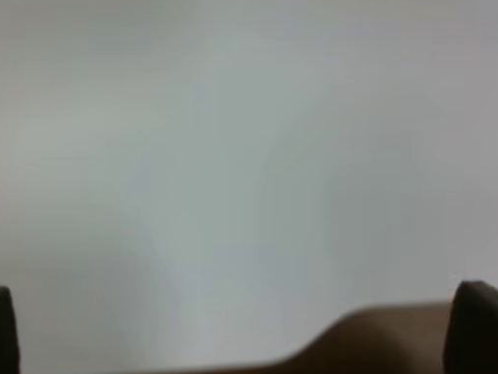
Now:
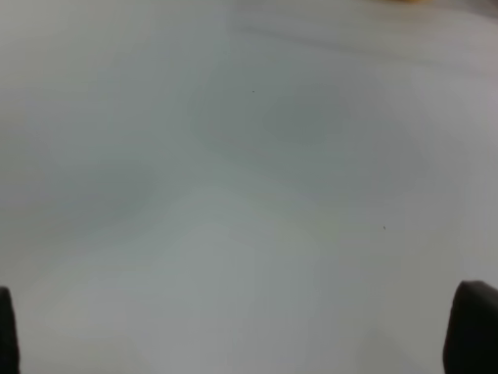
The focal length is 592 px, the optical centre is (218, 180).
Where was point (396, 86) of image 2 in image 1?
out of view
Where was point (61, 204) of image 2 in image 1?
[21, 9]
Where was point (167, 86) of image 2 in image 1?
out of view
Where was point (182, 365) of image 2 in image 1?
[178, 217]
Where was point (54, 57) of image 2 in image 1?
out of view
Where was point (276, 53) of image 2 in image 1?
out of view
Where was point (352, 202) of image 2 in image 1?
[394, 15]
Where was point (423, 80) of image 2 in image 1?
out of view
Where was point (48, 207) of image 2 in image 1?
[5, 12]
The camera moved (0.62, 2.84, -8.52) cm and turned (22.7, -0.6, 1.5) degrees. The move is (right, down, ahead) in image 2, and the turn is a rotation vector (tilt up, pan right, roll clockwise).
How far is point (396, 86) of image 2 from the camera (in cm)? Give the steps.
Match in image 1: out of view, so can't triangulate
Depth by eye ~ 51.2 cm
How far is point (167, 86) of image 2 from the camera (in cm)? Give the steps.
Match in image 1: out of view, so can't triangulate
Depth by eye ~ 51.5 cm
